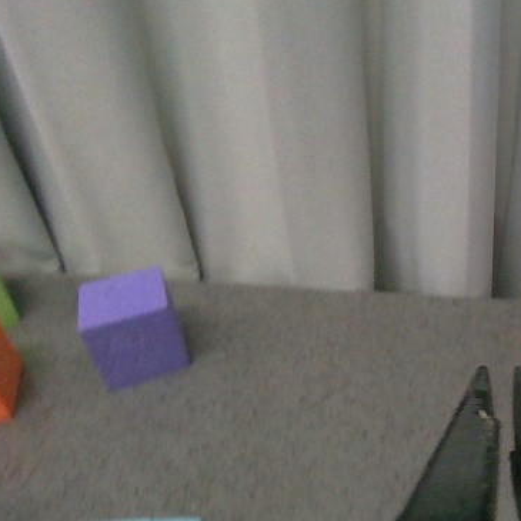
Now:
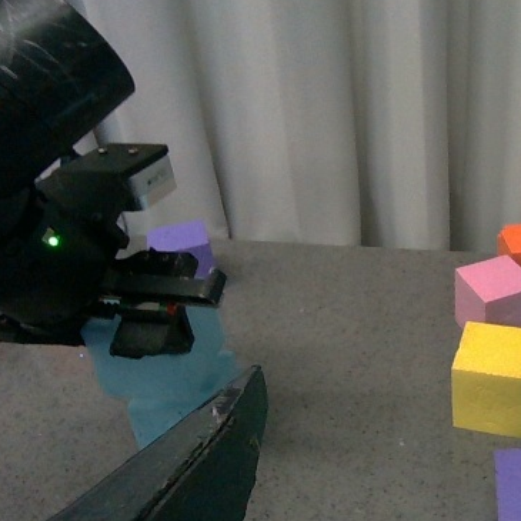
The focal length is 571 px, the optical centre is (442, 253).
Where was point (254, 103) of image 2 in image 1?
[232, 105]
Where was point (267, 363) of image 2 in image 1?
[256, 497]
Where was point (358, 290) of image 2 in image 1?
[379, 364]
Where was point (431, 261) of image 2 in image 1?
[472, 316]
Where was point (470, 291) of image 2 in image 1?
out of view
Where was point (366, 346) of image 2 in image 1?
[398, 462]
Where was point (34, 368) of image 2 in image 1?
out of view
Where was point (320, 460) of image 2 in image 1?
out of view
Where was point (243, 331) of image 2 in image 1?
[219, 438]
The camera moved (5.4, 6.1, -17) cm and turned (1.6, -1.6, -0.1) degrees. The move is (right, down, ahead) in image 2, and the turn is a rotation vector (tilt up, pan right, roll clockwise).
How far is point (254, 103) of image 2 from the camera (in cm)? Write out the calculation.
Same point in image 1: (232, 105)
Lens distortion: small
Corrected for the turn = (232, 105) rotated by (-1.6, 1.6, 0.1) degrees = (252, 123)
Shift in y = 123 − 103 = 20 px
Pixels from centre = 123 − 253 = -130 px
Depth = (focal length × move down − pixels from centre × move ahead) / shift = (571 × 6.1 − (-130) × (-17)) / 20 = (3483.1 − 2210) / 20 = 1273.1 / 20 = 63.7 cm
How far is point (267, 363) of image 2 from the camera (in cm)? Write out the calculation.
Same point in image 1: (256, 497)
Lens distortion: small
Corrected for the turn = (256, 497) rotated by (-1.6, 1.6, 0.1) degrees = (271, 514)
Shift in y = 514 − 363 = 151 px
Pixels from centre = 514 − 253 = 261 px
Depth = (focal length × move down − pixels from centre × move ahead) / shift = (571 × 6.1 − 261 × (-17)) / 151 = (3483.1 − (-4437)) / 151 = 7920.1 / 151 = 52.5 cm
